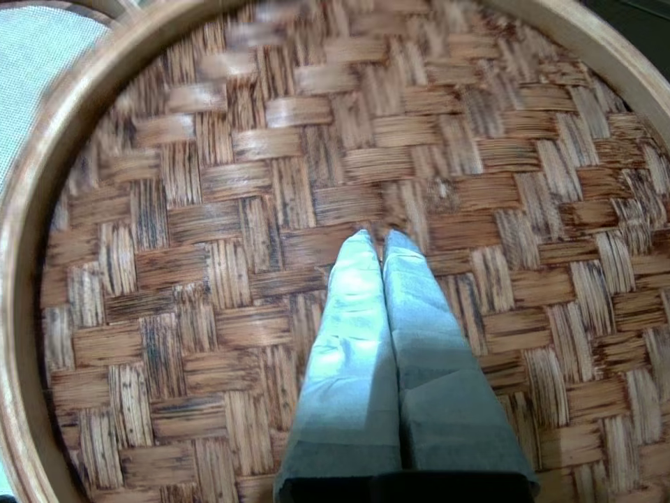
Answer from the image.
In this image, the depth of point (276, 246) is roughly 14.9 cm.
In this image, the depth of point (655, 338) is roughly 15.2 cm.
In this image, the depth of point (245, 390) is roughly 13.7 cm.
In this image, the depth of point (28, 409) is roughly 13.2 cm.
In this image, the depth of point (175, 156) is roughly 15.8 cm.
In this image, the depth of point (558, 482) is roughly 13.8 cm.
